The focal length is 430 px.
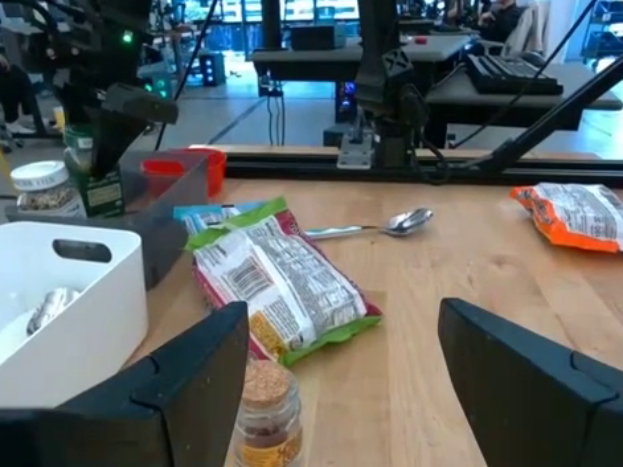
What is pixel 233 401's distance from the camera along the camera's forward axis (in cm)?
9.0

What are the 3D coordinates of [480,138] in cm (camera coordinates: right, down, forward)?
(33.6, -18.9, 85.9)

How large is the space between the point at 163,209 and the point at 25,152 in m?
4.23

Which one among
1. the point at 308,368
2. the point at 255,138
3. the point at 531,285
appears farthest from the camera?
the point at 255,138

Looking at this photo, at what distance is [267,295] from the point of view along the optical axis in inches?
12.02

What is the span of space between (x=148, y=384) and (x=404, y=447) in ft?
0.75

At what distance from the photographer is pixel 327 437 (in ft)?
0.85

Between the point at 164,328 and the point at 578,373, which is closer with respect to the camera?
the point at 578,373

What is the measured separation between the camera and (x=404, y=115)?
614 mm

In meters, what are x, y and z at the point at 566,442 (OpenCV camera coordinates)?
(0.038, 0.031, 0.063)

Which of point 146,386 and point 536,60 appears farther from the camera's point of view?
point 536,60

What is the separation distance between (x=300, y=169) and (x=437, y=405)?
1.452ft

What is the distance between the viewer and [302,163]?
2.220 feet

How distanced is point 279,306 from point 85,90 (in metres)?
0.27

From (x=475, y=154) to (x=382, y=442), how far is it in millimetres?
558

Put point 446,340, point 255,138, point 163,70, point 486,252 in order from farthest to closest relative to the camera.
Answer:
point 163,70 > point 255,138 > point 486,252 > point 446,340

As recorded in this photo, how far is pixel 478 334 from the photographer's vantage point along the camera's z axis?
0.09 meters

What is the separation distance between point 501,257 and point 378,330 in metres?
0.18

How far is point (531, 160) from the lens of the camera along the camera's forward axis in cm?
65.3

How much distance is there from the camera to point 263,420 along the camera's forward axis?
0.22 meters

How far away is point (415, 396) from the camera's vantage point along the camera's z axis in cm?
28.6

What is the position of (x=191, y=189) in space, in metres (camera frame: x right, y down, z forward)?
(-0.133, -0.048, 0.469)

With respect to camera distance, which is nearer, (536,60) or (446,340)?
(446,340)
